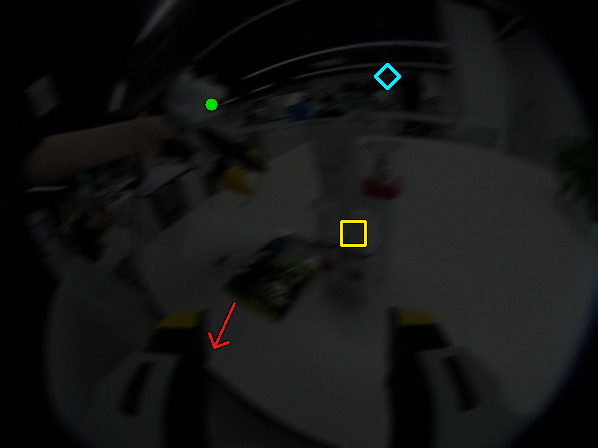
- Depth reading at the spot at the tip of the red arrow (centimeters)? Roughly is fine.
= 20
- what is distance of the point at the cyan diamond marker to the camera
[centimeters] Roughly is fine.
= 354
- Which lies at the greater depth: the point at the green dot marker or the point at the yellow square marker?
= point at the green dot marker
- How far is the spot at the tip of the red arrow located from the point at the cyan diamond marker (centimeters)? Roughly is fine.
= 568
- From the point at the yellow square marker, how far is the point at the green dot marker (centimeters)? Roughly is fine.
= 24
